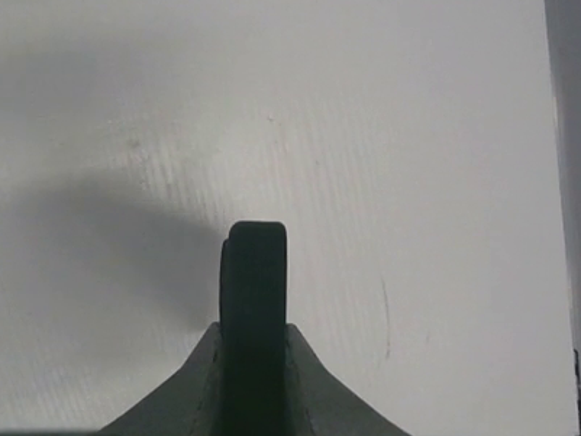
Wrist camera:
From the lens, the point at <29, 274> is about 25.5 cm away.
In the depth comparison of the point at <271, 161> and the point at <546, 320>, the closer one is the point at <271, 161>.
In camera coordinates, the point at <477, 167> has a depth of 34.3 cm.
From where the picture was taken, the point at <55, 2> is about 25.2 cm away.
The range from the camera to the point at <294, 5> is 29.3 cm.
As far as I can tell, the point at <465, 270> is 34.6 cm from the camera.
